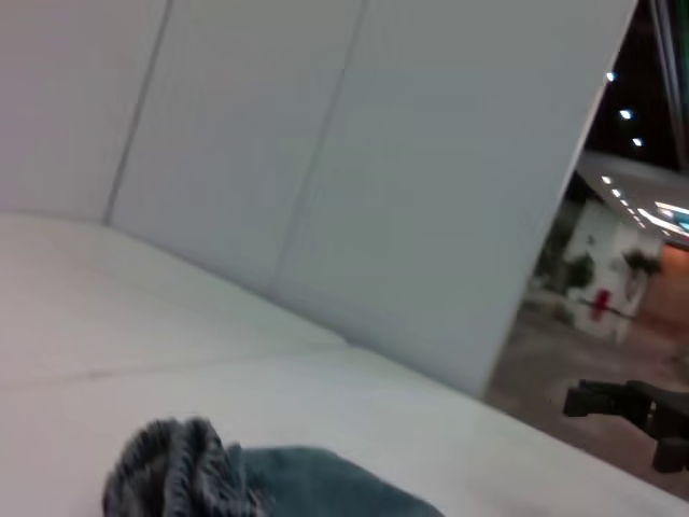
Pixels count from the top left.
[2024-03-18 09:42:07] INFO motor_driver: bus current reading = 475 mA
> Could you estimate how far the shorts located at (292, 486) is from the camera in inches? A rough figure will do. Write numbers in words.
Eighteen inches
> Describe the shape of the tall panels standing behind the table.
They are flat and rectangular.
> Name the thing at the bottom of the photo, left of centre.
A piece of bunched-up fabric.
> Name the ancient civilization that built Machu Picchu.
Machu Picchu was built by the Inca civilization.
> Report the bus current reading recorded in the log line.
The bus current reading is 475 mA.
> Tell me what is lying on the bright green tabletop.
The tabletop is white, not green; crumpled fabric lies on it.
> Give the 3D distance separating the surface at (607, 168) and the shorts located at (292, 486). [inches] A rough figure will do. Write numbers in words.
One hundred seventy-five inches
